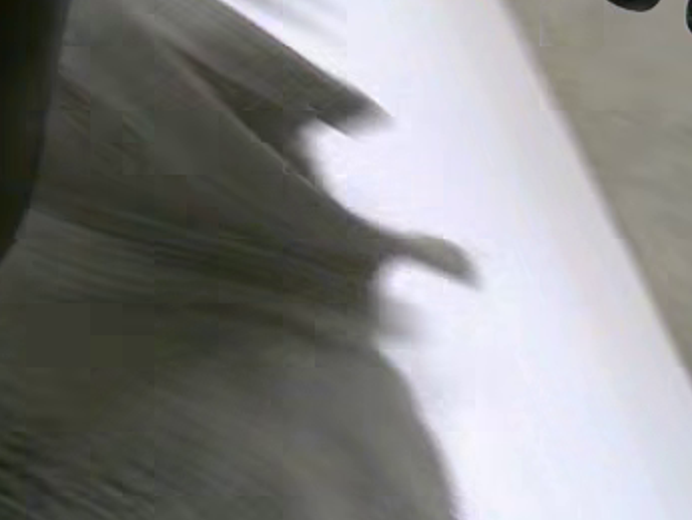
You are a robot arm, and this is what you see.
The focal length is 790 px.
Can you tell how far the point at (388, 45) is from the camera (centimetres)?
Answer:
52.5 centimeters
Tell me: the point at (578, 336) or the point at (456, 11), which is nearer the camera?
Answer:
the point at (578, 336)
Please tell me whether the point at (606, 288) or the point at (402, 203) is farther from the camera.
Answer:
the point at (606, 288)
How far into the scene is the point at (666, 374), counting from the camera (centimetres)?
Answer:
59.1 centimeters
Depth to the point at (482, 420), please. Measure in centimetres.
Answer:
36.3 centimeters
Measure how far the point at (456, 11) and the point at (606, 288) are from each other. Measure in centimetres.
Answer:
27.9 centimeters
If I drew a straight line from the point at (666, 374) to the point at (482, 420), how long would it be (centimetres)?
Answer:
29.2 centimeters
